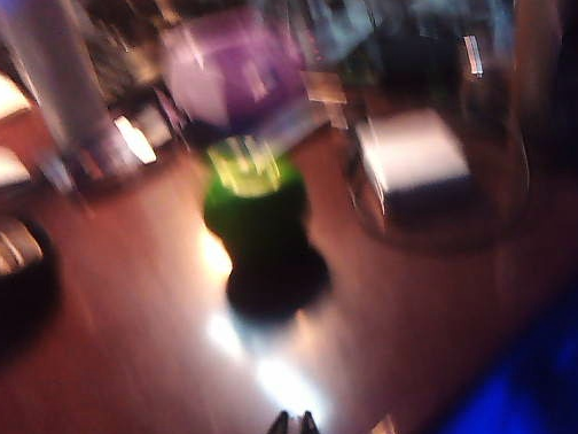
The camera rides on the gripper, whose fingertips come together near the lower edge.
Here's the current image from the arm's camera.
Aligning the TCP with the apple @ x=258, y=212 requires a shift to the left.
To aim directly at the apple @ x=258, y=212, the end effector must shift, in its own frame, down.
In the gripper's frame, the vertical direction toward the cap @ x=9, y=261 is down.
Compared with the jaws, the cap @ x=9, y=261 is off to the left.
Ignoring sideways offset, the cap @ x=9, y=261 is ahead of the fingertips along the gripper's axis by 0.235 meters.
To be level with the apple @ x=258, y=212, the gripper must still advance 0.247 meters.
